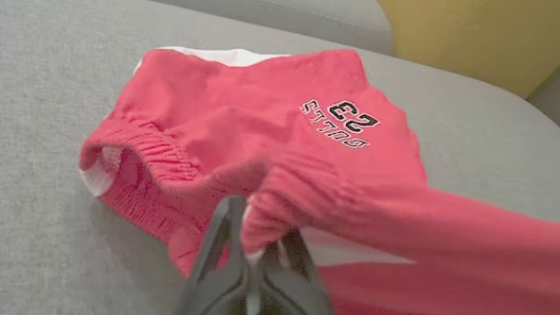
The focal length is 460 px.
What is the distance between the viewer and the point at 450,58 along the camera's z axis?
789 mm

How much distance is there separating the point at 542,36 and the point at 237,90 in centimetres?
67.0

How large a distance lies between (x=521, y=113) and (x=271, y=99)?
17.45 inches

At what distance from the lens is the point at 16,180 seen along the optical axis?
218 mm

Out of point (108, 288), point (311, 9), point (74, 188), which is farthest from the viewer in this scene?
point (311, 9)

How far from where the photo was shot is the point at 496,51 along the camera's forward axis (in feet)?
2.530

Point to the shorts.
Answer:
[301,193]

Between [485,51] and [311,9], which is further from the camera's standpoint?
[485,51]

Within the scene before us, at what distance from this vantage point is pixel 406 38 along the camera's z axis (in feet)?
2.705

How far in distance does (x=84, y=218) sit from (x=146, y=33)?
19.3 centimetres

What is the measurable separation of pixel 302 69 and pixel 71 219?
0.229 meters

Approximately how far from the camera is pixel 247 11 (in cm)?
61.7

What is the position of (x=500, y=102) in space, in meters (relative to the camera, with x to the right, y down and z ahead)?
(0.289, -0.072, 0.624)

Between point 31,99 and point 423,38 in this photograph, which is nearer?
point 31,99

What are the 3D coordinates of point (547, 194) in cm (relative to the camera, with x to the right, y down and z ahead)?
(26.9, 3.8, 47.4)

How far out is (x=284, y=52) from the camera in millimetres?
455

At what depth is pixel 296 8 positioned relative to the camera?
657 millimetres

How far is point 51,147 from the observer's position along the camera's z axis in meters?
0.240
